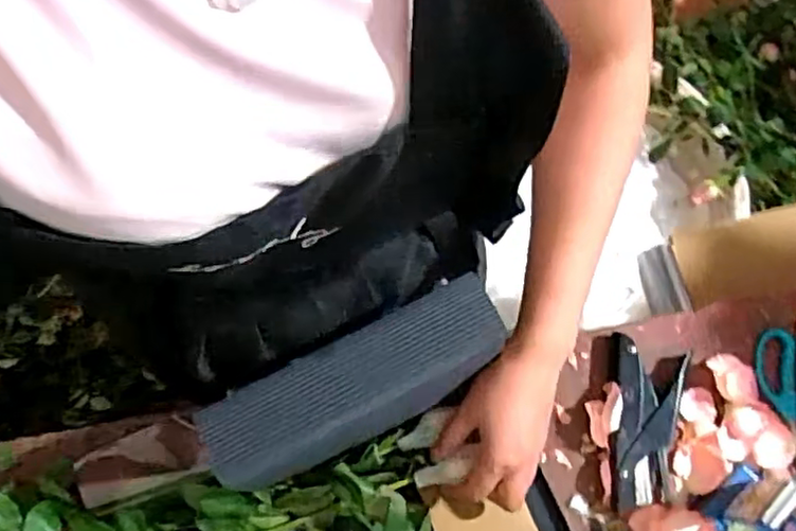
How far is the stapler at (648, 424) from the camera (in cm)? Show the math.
Edge pixels: (626, 335), (626, 516)
Real size ≈ 16.6 cm
Apparent size = 516 - 335 = 181 px
Focal length ≈ 710 px
Distance = focal length × real size / apparent size = 710 × 16.6 / 181 = 65.1 cm
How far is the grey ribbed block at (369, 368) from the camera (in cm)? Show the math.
Edge pixels: (208, 464), (498, 315)
Real size ≈ 22.4 cm
Apparent size = √((498 - 208)² + (464 - 315)²) = 326 px
Distance = focal length × real size / apparent size = 710 × 22.4 / 326 = 48.8 cm
